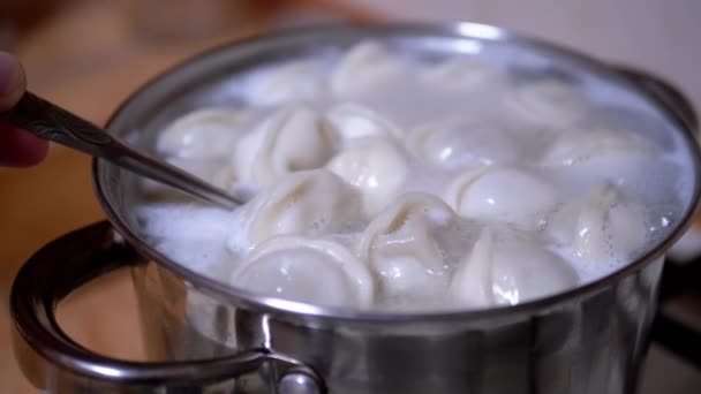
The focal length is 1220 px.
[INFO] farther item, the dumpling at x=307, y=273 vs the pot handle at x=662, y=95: The pot handle
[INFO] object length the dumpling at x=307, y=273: 40 mm
